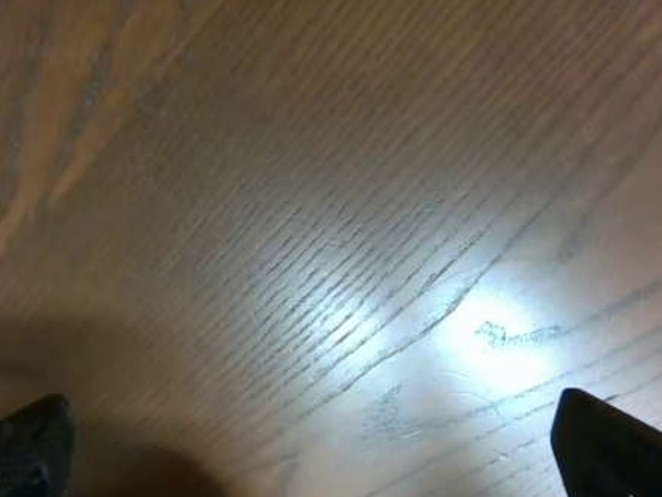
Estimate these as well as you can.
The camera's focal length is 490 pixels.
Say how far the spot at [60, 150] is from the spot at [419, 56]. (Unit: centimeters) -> The spot at [419, 56] lies at a distance from the spot at [60, 150] of about 15.3 cm.
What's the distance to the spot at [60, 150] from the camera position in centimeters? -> The range from the camera to the spot at [60, 150] is 20.2 cm.
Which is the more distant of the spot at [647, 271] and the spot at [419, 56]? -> Comparing how far the spot at [647, 271] and the spot at [419, 56] are from the camera, the farther is the spot at [647, 271].
